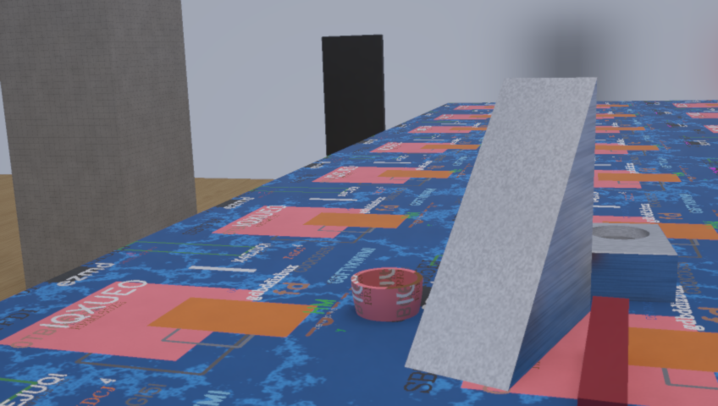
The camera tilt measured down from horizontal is 11 deg.
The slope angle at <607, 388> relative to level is 0 deg.
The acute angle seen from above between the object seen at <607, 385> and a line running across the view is 71 deg.
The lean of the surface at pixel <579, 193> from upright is 0 deg.
